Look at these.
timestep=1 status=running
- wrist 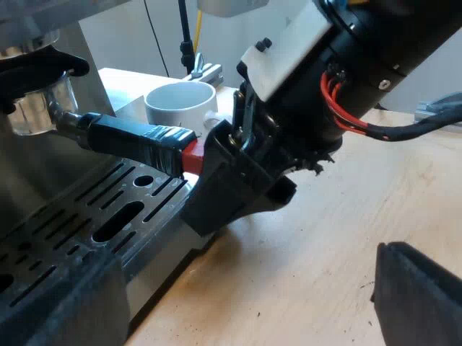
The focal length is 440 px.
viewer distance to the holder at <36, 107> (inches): 11
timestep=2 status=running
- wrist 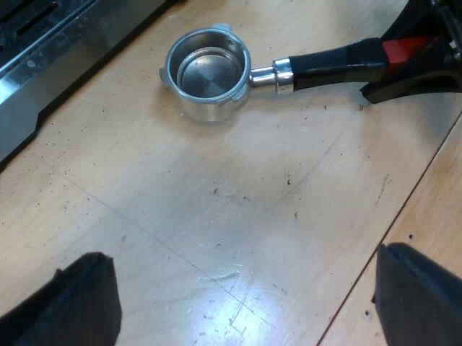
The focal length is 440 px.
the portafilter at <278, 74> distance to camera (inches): 13
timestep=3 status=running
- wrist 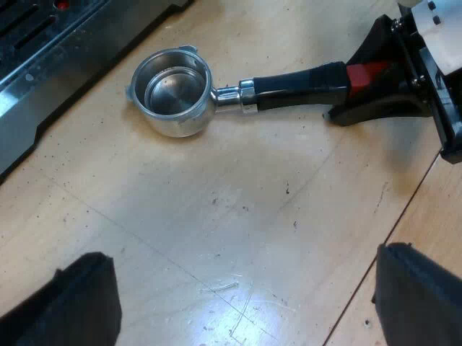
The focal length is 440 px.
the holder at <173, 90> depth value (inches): 13
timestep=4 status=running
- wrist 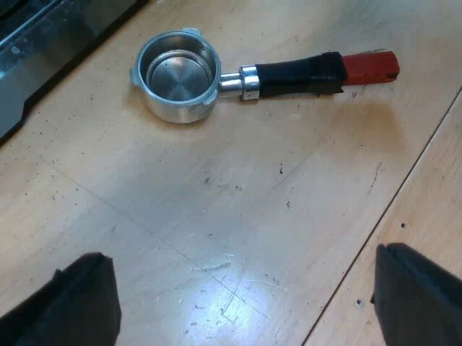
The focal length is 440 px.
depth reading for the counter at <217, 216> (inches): 12
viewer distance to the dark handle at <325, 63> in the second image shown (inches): 13
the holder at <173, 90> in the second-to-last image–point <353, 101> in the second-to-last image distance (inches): 5
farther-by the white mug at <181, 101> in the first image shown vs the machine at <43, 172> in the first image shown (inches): 5
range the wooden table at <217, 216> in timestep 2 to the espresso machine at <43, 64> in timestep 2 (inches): 6
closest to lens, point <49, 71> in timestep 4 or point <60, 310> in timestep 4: point <60, 310> in timestep 4
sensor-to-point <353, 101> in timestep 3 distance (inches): 13
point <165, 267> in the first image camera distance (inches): 14
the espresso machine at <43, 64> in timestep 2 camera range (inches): 11
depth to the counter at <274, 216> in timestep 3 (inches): 13
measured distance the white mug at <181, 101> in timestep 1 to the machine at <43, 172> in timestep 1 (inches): 8
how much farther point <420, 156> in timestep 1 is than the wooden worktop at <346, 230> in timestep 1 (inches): 4
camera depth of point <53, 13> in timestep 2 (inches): 12
